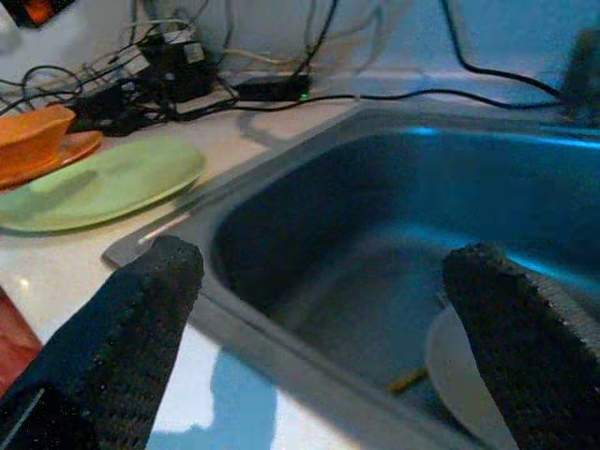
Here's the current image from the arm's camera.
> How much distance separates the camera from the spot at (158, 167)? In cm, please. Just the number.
47.7
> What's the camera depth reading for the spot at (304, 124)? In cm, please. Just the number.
54.1
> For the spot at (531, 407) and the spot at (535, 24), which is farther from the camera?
spot at (535, 24)
